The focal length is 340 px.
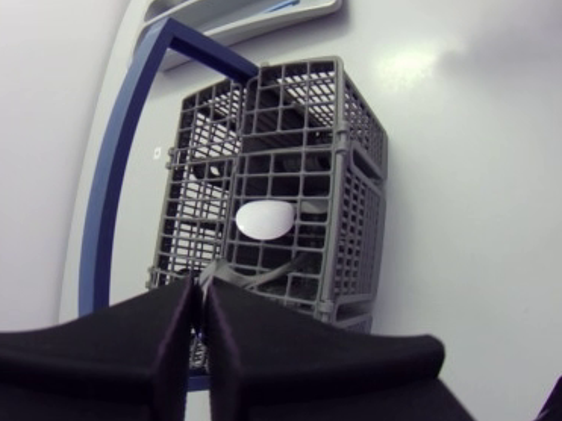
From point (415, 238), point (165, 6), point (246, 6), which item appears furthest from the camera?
point (165, 6)

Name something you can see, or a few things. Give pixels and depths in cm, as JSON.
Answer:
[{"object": "basket", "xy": [281, 174], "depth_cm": 20.5}, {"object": "white spoon", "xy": [262, 220], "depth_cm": 17.7}]

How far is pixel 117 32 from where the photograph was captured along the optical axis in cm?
70.2

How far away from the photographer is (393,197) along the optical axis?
0.952ft

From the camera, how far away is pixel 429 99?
0.285 metres

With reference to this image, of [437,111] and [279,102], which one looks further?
[437,111]

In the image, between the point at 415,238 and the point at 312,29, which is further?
the point at 312,29

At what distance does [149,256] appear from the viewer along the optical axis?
1.451ft

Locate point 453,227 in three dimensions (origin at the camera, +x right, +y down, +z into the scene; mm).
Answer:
(144, 15, 258)

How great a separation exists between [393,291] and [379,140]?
0.125m

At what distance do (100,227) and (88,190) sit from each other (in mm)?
527

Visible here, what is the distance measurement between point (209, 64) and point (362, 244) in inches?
6.35

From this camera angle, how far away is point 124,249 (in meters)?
0.479

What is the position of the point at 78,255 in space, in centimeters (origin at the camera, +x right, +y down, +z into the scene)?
(-37.2, 8.9, 55.5)

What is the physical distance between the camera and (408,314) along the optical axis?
0.861 ft

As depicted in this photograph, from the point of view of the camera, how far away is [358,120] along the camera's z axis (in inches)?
9.13

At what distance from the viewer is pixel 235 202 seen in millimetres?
222

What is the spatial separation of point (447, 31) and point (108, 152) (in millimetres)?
323
